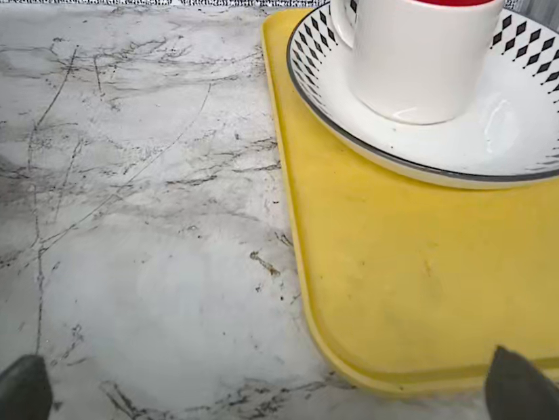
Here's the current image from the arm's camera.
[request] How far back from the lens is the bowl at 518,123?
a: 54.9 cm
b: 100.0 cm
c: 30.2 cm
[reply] c
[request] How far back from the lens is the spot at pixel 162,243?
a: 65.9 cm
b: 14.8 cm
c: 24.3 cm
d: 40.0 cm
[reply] c
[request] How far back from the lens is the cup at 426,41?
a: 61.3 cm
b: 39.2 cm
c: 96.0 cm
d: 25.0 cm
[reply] d
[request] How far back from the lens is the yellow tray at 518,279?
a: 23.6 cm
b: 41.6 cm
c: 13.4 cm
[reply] a
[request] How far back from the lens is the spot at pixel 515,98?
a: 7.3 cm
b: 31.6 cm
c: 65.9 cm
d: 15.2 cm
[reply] b
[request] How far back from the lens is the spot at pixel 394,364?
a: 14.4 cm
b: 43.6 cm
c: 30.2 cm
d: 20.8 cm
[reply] d
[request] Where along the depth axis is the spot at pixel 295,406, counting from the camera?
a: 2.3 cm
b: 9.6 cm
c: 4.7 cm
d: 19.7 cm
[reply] d
